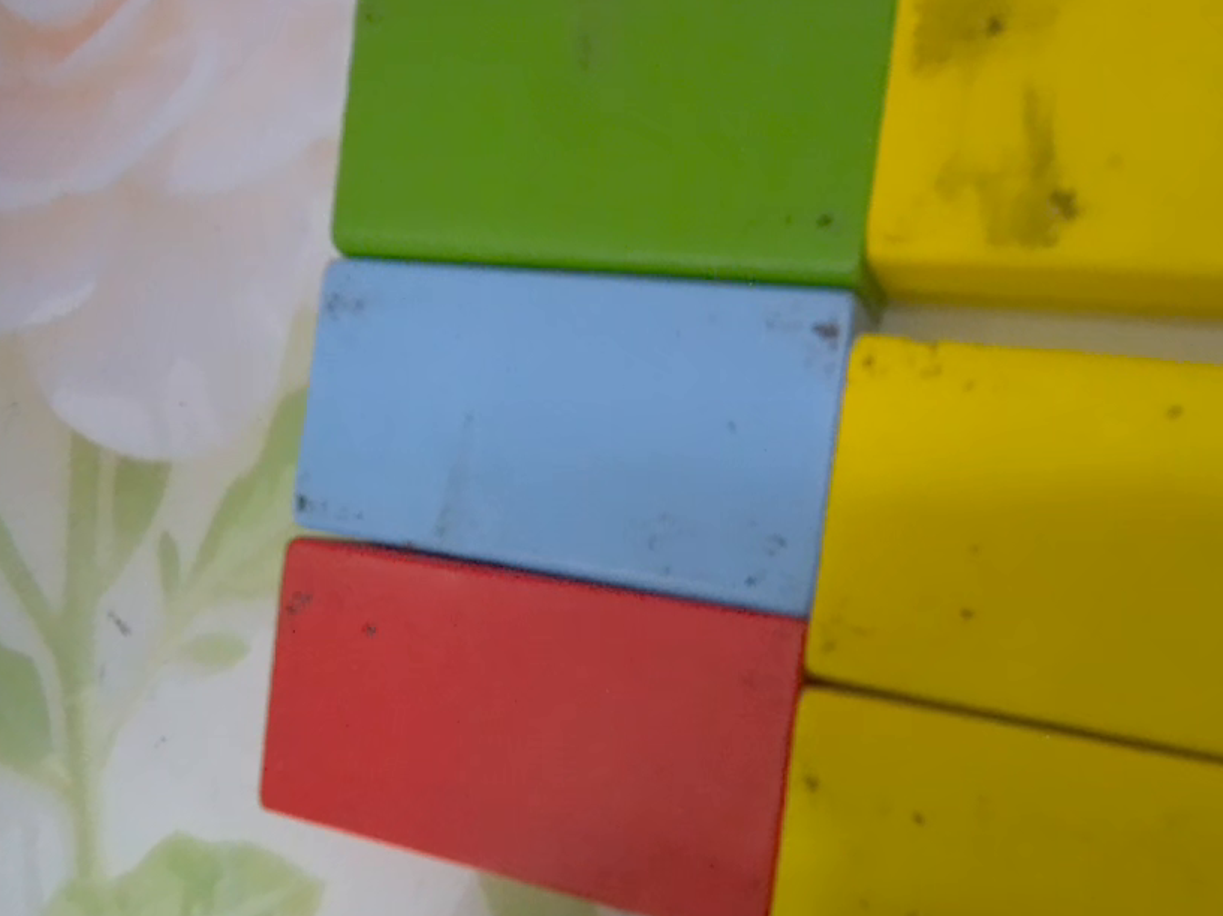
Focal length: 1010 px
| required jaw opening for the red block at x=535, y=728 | 2.9 centimeters |
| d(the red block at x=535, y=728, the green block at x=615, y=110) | 6.0 centimeters |
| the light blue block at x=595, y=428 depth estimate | 10.3 centimeters |
